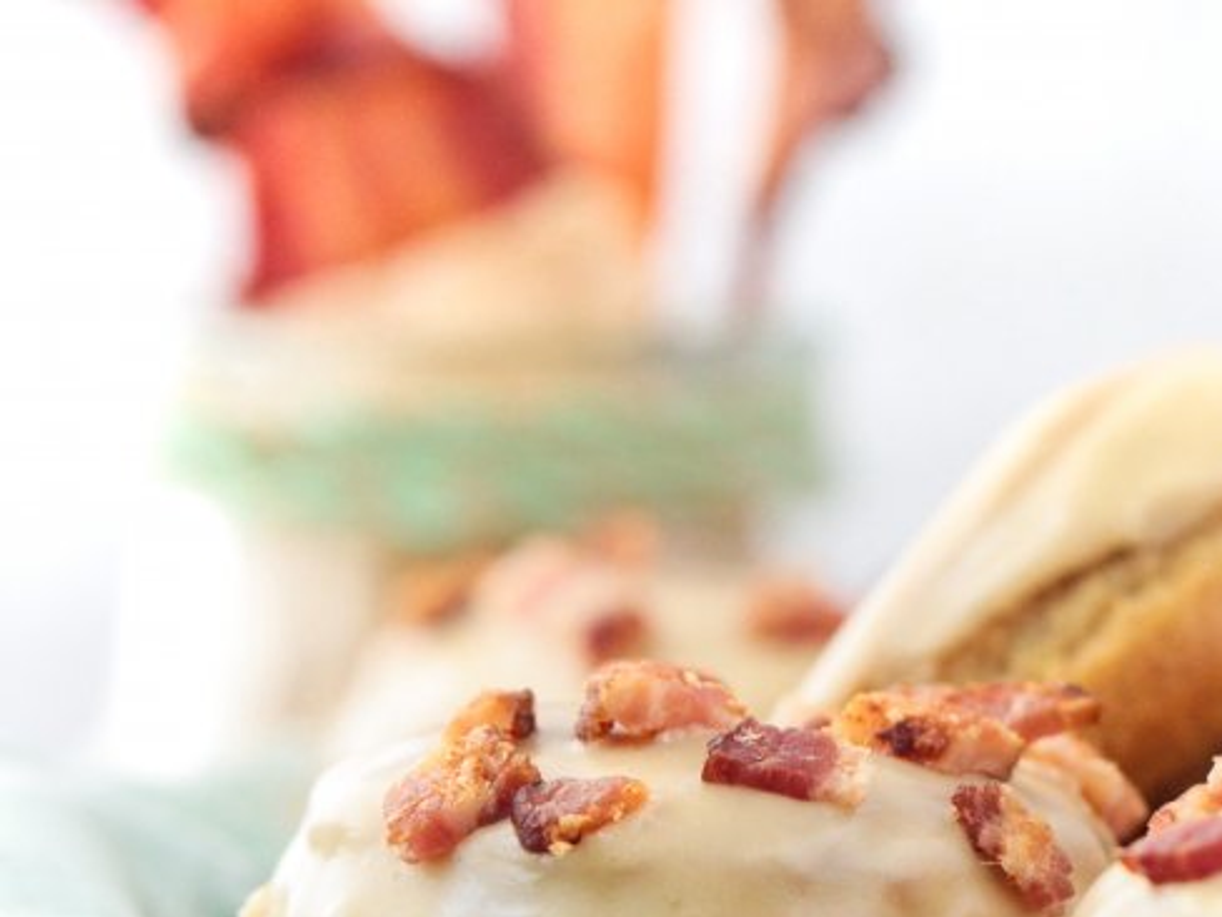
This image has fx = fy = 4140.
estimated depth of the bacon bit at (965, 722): 33.4 centimetres.
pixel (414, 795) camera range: 32.8 centimetres.
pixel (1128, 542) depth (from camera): 37.1 centimetres.
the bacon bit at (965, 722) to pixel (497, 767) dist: 3.9 centimetres.
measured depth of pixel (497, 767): 32.5 centimetres.
